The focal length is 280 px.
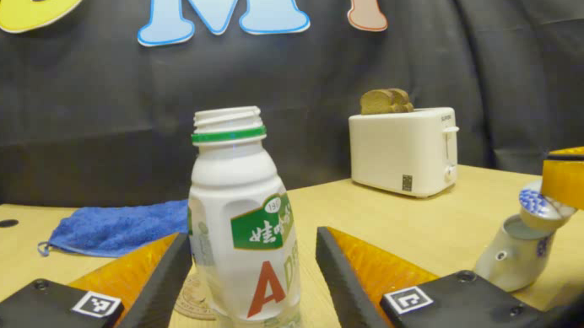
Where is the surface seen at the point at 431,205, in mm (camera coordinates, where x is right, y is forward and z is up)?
(261, 458, -98)

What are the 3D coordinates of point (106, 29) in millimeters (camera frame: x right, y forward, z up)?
(-385, 407, 306)

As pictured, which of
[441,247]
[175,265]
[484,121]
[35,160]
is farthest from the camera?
[484,121]

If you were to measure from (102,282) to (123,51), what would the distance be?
0.55 meters

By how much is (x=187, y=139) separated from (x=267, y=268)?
0.46m

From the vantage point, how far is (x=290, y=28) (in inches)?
21.88

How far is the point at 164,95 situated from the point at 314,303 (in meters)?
0.49

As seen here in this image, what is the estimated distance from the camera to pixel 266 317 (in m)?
0.14

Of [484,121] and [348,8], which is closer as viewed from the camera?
[348,8]

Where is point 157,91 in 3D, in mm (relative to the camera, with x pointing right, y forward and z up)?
(-270, 484, 160)

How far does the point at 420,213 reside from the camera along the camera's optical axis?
43.3 cm

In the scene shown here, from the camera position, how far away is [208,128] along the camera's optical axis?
0.13 metres

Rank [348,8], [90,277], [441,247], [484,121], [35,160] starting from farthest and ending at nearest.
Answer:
[484,121], [348,8], [35,160], [441,247], [90,277]

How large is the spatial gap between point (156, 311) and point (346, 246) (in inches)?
3.59

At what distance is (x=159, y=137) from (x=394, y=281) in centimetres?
53.0

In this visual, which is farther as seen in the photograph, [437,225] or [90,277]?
[437,225]

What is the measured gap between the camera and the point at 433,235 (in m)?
0.35

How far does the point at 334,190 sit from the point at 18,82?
2.650 feet

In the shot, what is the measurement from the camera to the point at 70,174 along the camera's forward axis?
462 mm

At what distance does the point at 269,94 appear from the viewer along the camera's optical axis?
581 millimetres

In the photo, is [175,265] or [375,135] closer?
[175,265]

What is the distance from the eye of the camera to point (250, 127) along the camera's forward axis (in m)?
0.13

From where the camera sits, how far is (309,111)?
2.061 ft
